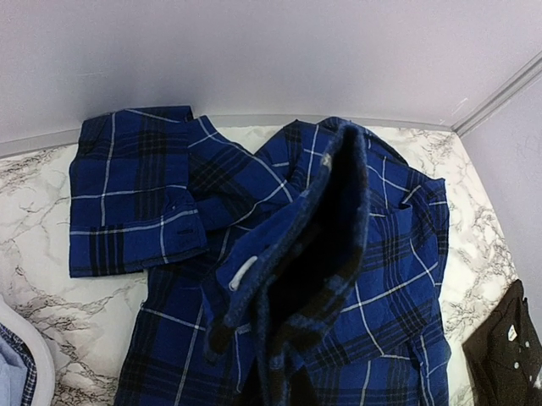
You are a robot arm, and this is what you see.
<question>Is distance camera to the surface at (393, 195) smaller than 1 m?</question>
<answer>yes</answer>
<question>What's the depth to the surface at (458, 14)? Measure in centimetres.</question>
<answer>28.4 cm</answer>
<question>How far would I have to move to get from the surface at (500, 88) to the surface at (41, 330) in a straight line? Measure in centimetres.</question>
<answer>91.5 cm</answer>
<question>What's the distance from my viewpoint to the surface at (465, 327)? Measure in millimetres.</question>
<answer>376 mm</answer>
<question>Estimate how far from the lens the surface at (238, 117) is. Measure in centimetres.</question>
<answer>39.0 cm</answer>
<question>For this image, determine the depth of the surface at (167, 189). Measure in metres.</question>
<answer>0.284 m</answer>
